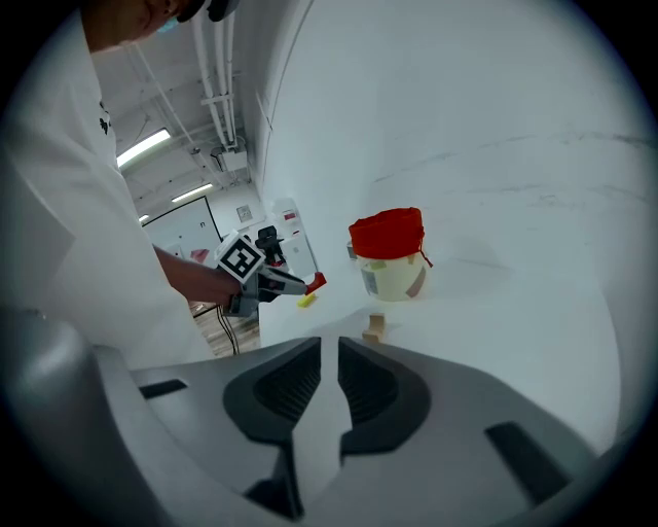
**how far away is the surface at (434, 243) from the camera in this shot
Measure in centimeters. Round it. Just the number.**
47

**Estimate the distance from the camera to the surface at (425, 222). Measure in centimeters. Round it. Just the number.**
47

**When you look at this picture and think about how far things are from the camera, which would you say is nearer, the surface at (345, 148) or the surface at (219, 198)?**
surface at (345, 148)

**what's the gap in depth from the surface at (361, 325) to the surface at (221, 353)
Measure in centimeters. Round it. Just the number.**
110

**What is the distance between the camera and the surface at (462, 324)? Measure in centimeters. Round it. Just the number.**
22

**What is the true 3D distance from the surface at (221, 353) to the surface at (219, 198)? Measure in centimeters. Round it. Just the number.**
465

